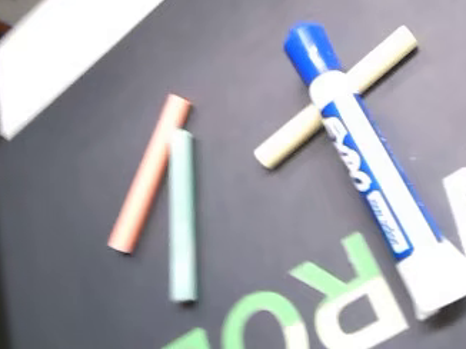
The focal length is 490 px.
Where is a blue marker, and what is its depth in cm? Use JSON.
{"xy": [436, 275], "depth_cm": 15.9}
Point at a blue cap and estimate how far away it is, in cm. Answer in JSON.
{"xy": [309, 49], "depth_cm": 19.3}
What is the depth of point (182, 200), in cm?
22.9
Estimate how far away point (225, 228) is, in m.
0.23
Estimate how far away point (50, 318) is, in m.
0.26
